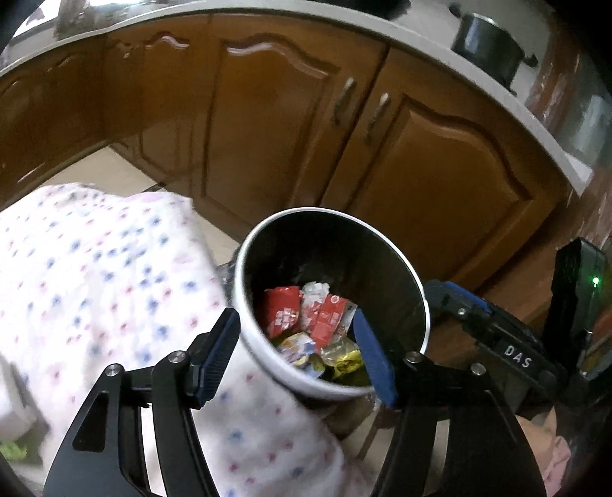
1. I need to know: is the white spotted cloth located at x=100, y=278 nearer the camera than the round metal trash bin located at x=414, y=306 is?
yes
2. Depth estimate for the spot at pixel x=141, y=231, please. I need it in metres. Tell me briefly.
Around 0.209 meters.
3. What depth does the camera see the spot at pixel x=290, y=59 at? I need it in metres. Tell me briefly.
Its depth is about 0.372 meters.
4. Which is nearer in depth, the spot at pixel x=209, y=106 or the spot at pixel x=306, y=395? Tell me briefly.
That would be the spot at pixel x=306, y=395.
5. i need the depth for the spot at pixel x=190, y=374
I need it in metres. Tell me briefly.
Maybe 0.068 meters.
